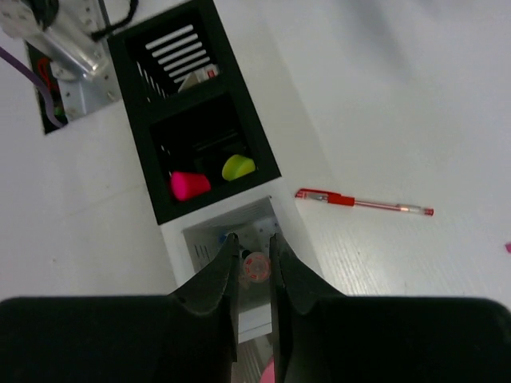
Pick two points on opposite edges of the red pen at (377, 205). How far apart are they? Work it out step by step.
Real span ~ 14.8 cm
Endpoints: (297, 192), (433, 214)
Apparent span = sqrt((433 - 297)**2 + (214 - 192)**2) = 138 px
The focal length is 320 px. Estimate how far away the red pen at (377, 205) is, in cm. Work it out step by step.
Distance = focal length * real span / apparent span = 320 * 14.8 / 138 = 34.3 cm
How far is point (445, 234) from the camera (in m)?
0.335
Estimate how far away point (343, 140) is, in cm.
37.0
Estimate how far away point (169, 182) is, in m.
0.267
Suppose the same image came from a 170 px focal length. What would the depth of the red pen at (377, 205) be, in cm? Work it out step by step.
Distance = focal length * real span / apparent span = 170 * 14.8 / 138 = 18.2 cm
